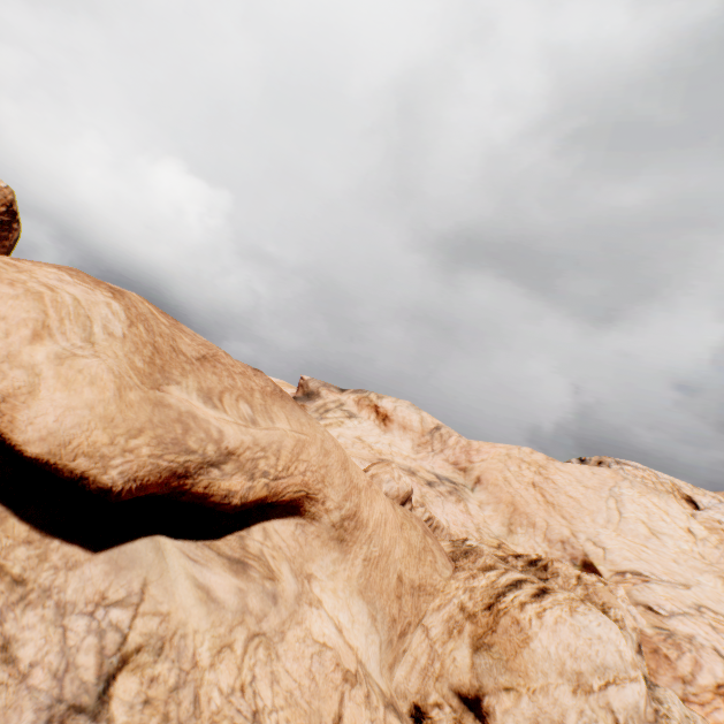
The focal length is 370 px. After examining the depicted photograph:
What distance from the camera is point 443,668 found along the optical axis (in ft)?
27.4

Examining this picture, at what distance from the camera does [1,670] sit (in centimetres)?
405

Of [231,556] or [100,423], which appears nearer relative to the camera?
[100,423]

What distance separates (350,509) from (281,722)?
3.88 meters

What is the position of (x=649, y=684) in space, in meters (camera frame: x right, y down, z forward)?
(6.83, 7.68, 8.79)

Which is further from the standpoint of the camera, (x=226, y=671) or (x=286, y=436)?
(x=286, y=436)

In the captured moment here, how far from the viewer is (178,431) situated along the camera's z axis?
5.61m

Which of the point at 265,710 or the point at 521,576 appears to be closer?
the point at 265,710

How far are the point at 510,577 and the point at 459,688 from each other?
9.92ft

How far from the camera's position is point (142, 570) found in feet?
18.1

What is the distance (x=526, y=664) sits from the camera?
25.9 feet

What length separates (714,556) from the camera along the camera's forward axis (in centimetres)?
1840

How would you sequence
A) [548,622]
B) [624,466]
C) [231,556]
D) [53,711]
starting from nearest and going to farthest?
[53,711] → [231,556] → [548,622] → [624,466]

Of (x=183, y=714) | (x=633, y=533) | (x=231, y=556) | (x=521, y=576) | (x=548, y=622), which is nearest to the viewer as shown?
(x=183, y=714)

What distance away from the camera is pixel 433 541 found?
11.0m

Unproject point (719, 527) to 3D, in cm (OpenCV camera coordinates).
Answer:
(5573, 2599, 5771)

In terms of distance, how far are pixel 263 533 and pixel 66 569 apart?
3.06 meters

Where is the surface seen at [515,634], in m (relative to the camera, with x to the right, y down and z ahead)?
(3.42, 6.13, 8.27)

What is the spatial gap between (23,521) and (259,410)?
12.5 feet

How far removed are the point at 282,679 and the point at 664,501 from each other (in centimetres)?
2439

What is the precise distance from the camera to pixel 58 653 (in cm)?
440

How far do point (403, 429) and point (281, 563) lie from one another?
24.8 meters

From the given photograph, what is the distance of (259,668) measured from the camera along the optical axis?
547 centimetres
